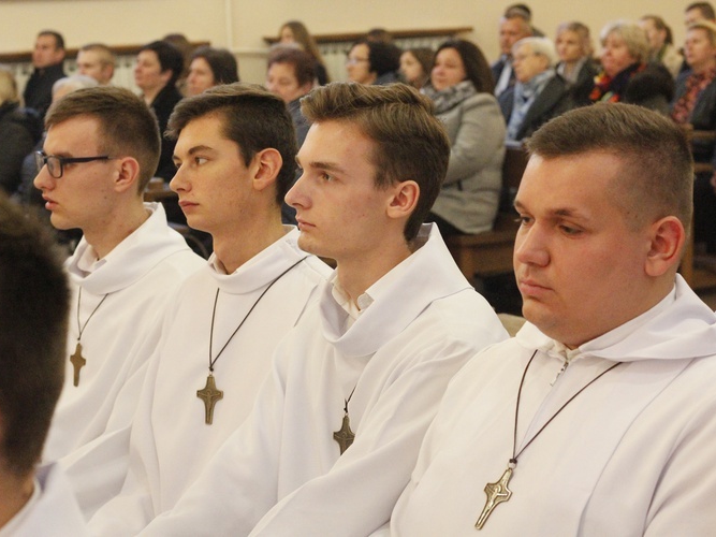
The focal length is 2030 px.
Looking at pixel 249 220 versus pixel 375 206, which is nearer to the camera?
pixel 375 206

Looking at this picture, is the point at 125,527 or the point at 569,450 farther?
the point at 125,527

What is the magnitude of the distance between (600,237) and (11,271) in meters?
1.75

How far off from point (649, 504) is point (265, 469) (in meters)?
1.66

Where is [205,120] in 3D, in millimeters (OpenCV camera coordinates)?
(-461, -446, 6141)

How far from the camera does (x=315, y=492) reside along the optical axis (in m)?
4.40

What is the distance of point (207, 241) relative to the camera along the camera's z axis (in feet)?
39.5

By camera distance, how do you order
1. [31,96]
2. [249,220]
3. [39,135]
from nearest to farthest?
[249,220], [39,135], [31,96]

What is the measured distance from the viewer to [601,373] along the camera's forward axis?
3.80 meters

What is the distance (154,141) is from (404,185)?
2367 mm

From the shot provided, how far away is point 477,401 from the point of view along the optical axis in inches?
164

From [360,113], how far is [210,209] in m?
0.96

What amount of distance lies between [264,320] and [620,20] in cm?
923

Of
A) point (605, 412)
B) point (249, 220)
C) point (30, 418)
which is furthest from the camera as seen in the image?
point (249, 220)

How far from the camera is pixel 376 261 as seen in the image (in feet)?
16.3

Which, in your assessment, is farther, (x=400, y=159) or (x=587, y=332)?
(x=400, y=159)

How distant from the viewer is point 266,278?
5915 millimetres

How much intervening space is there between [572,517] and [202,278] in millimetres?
2828

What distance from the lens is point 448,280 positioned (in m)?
4.81

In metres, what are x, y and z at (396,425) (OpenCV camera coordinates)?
(0.08, 0.34, 4.45)

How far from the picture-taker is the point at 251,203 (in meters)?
5.99

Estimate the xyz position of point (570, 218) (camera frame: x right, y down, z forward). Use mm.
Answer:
(393, -92, 3757)

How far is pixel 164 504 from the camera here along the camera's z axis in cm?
558
